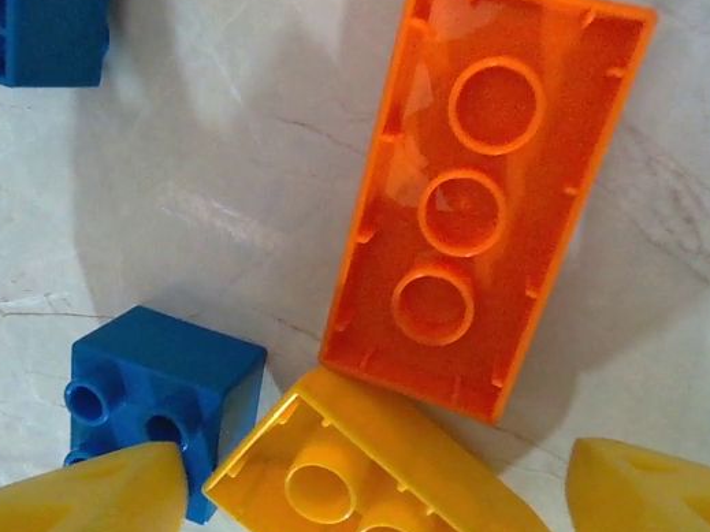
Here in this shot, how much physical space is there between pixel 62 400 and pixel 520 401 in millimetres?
108

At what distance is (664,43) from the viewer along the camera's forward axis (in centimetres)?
7.7

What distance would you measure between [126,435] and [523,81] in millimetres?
92

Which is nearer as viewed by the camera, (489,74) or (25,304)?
(489,74)

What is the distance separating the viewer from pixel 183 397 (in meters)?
0.098

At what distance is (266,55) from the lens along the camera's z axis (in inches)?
3.67

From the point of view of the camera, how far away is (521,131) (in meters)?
0.076

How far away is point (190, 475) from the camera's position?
101 mm

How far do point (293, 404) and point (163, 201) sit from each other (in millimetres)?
49

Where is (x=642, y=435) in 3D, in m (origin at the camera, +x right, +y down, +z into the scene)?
(0.052, 0.031, 0.095)

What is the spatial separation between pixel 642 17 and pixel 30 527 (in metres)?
0.103

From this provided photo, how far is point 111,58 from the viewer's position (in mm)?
101

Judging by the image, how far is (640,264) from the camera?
0.087 meters

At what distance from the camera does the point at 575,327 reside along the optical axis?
93 mm

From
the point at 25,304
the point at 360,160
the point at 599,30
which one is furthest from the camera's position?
the point at 25,304

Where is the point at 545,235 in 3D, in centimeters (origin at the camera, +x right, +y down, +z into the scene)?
(2.9, -0.5, 8.0)

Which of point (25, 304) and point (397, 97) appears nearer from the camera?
point (397, 97)

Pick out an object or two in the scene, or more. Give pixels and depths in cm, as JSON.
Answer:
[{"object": "small blue brick", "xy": [166, 384], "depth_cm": 9.8}, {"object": "upside-down orange brick", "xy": [487, 189], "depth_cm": 8.1}, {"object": "upside-down yellow brick", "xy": [386, 490], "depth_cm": 9.2}]
